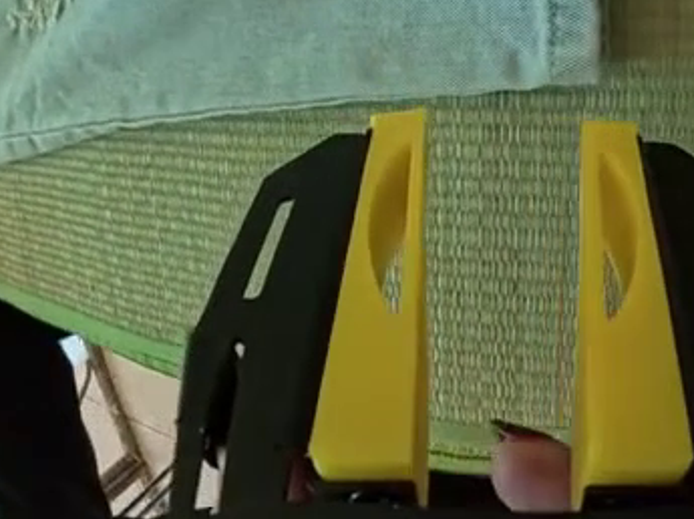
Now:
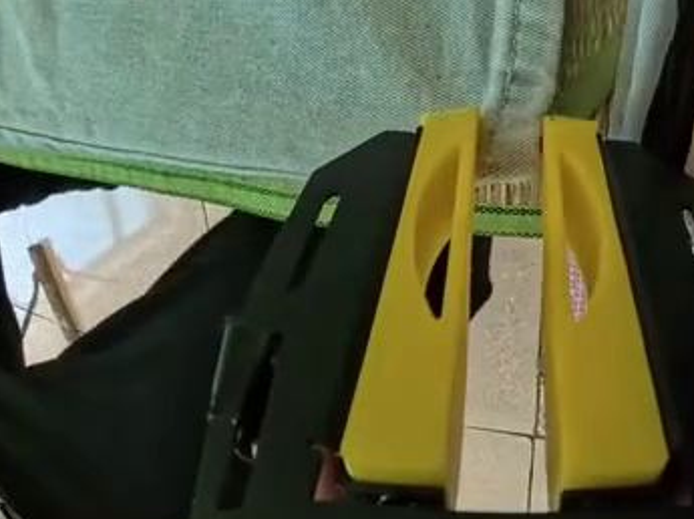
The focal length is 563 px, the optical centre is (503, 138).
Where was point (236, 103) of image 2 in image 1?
hidden
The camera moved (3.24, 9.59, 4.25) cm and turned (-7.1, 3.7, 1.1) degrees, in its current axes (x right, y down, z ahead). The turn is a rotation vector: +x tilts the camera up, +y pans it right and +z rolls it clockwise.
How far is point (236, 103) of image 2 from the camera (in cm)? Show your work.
In image 1: hidden, so can't triangulate
Estimated depth ~ 22.3 cm
